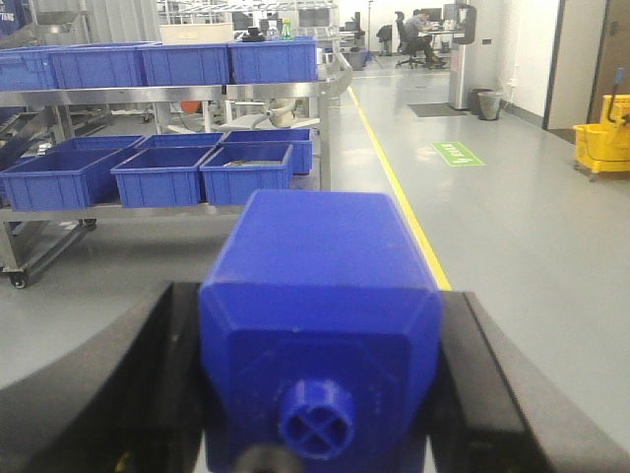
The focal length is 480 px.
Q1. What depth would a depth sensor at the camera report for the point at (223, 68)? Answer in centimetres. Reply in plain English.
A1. That's 188 centimeters.

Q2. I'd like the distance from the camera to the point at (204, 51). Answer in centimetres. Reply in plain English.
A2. 186 centimeters or so.

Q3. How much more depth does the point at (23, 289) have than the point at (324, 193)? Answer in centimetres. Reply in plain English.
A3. Depth difference is 202 centimeters.

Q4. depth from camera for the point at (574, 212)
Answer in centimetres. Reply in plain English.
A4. It's 263 centimeters away.

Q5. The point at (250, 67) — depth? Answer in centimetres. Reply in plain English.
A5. Close to 188 centimeters.

